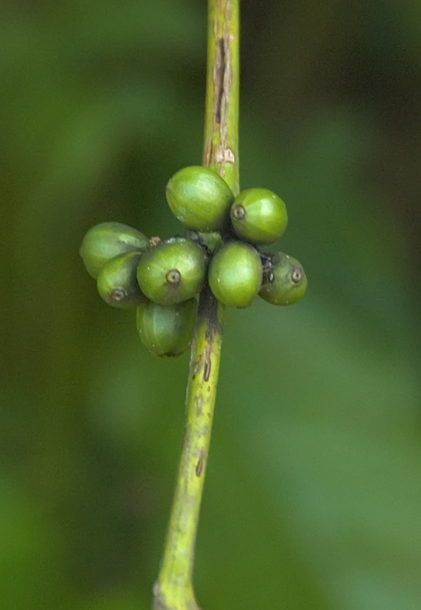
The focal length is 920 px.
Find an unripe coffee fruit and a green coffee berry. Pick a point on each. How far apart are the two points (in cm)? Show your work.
Unripe coffee fruit: pixel (109, 244), depth ~ 19.7 cm
Green coffee berry: pixel (173, 271), depth ~ 17.9 cm
Difference in the image plane ~ 1.6 cm
Depth difference = 19.7 - 17.9 = 1.8 cm
Total distance = sqrt(difference in the image plane**2 + depth difference**2) = sqrt(1.6**2 + 1.8**2) = 2.4 cm
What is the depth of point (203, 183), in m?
0.184
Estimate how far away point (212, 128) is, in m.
0.206
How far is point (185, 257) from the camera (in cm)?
18.2
